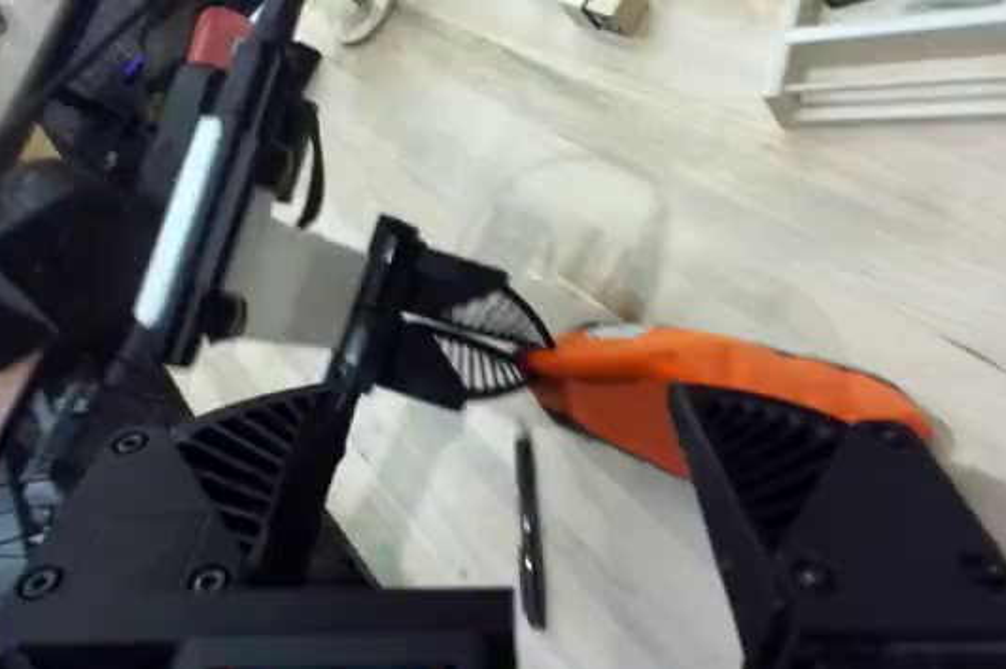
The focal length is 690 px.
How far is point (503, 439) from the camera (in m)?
0.521
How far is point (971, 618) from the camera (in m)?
0.098
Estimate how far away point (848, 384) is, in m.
0.343
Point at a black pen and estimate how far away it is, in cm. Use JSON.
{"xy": [532, 594], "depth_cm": 46.8}
